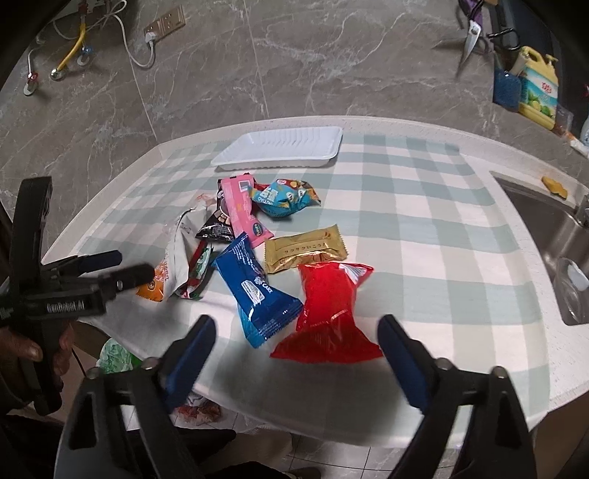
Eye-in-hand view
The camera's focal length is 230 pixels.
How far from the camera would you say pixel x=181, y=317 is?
About 0.224 meters.
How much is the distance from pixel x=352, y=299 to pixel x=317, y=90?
About 0.518 meters.
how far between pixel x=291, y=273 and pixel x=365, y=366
About 0.131 meters.
